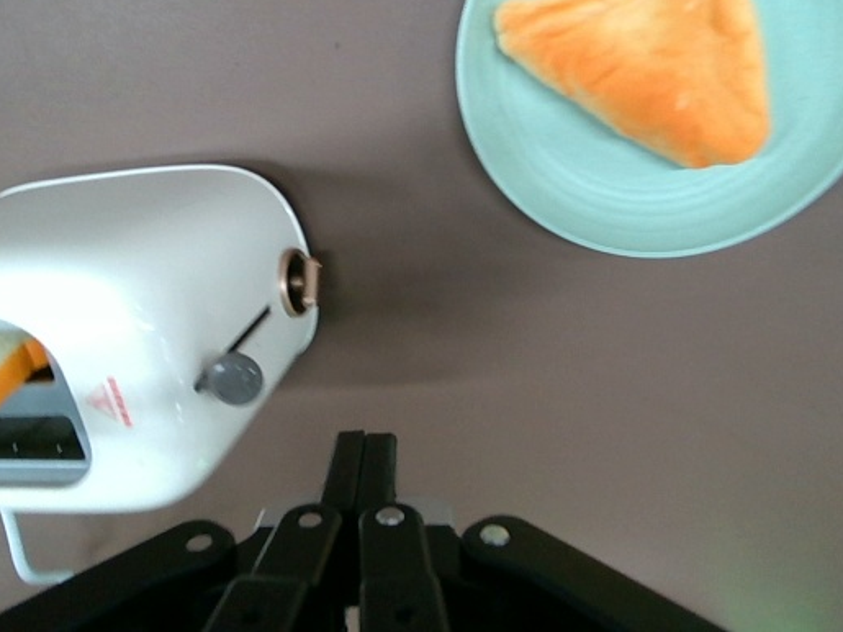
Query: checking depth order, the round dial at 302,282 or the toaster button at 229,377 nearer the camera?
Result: the toaster button
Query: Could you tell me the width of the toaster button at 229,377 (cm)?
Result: 2.3cm
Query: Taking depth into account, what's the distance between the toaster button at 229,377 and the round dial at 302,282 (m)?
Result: 0.108m
